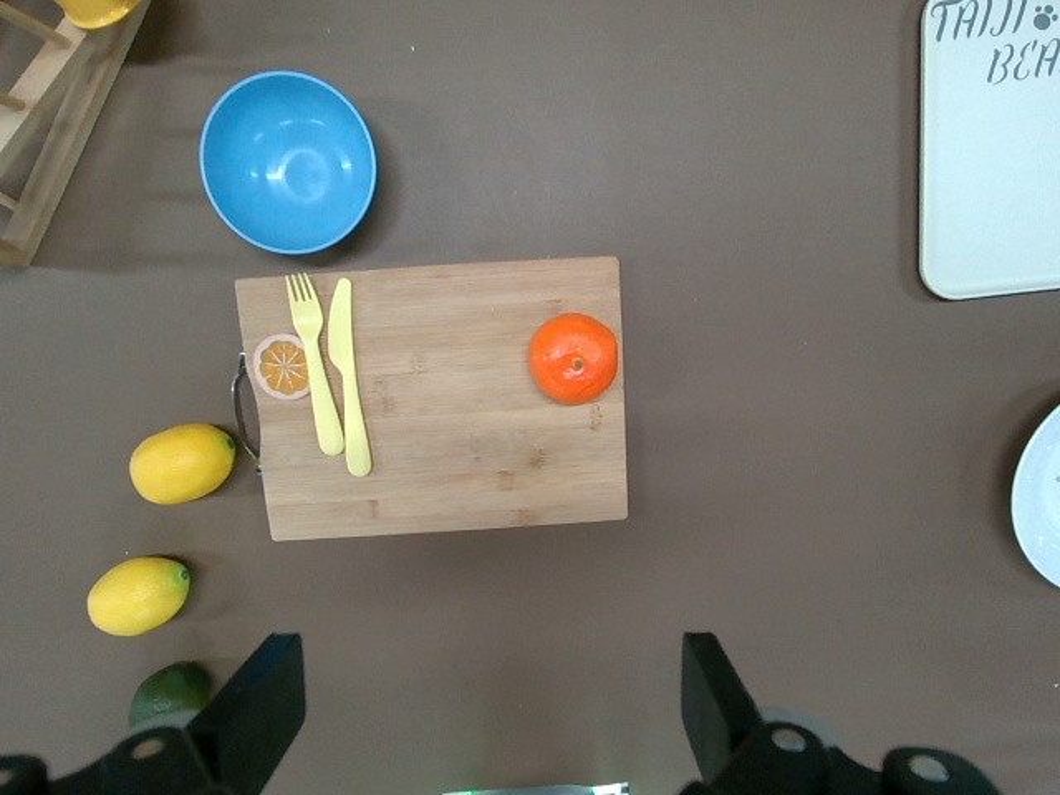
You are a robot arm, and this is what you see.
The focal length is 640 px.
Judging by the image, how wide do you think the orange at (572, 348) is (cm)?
About 7.0 cm

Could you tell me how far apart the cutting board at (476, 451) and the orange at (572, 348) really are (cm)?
About 13.6 cm

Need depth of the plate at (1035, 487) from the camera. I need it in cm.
About 59.0 cm

